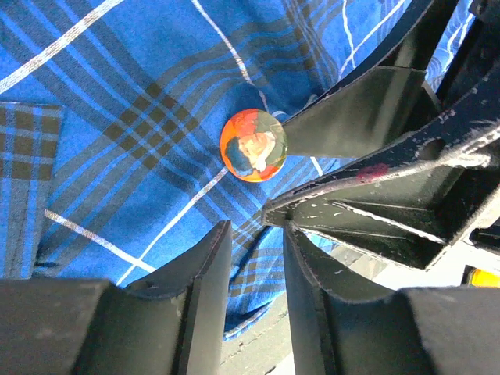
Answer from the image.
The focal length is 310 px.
**what's the forward distance to the round orange badge @ <254, 137> from the fingertips along the tool axis
Report lengths in meters.**
Along the tool axis, the round orange badge @ <254, 137> sits beyond the tool tip by 0.057 m.

